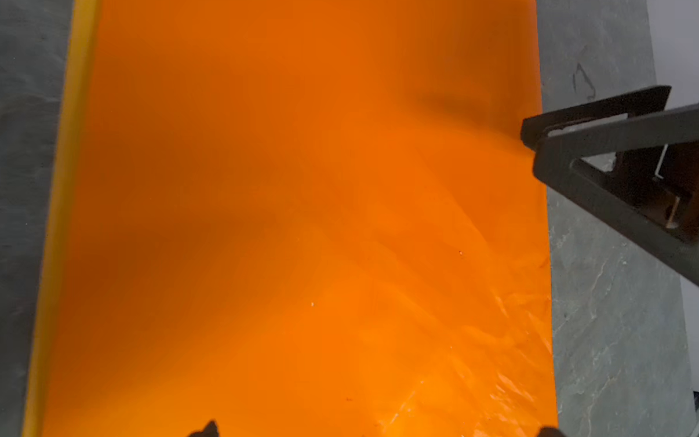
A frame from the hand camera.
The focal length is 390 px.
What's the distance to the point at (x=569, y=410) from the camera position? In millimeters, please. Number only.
306
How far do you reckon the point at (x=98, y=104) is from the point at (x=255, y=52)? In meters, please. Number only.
0.065
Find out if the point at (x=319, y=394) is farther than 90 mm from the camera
yes
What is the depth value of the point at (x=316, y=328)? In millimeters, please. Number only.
180
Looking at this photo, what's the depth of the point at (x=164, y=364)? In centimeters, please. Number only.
14.4
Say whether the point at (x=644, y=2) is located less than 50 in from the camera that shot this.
yes
